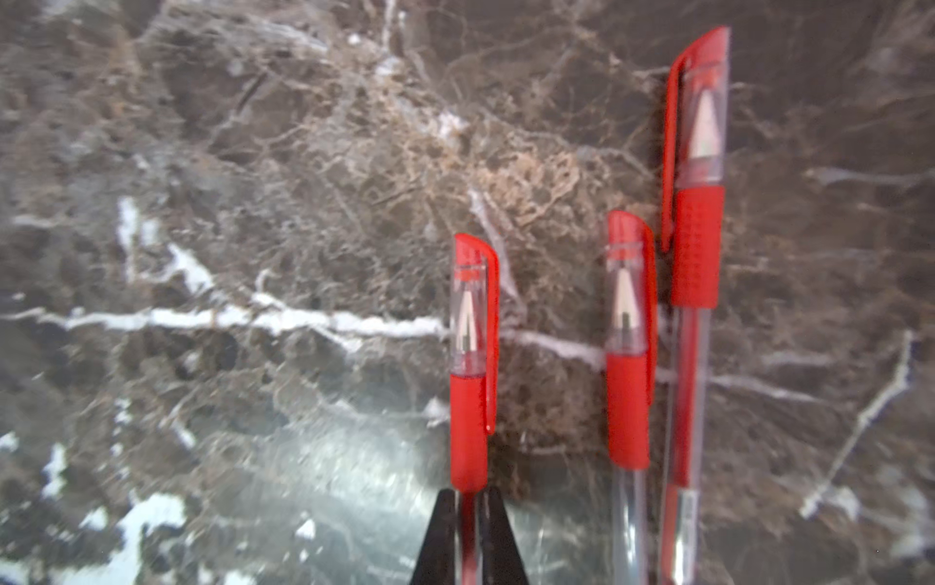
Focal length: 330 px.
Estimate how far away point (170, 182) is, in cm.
11.3
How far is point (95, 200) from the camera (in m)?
0.117
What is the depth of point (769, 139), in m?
0.090
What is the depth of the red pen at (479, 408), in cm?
9.8
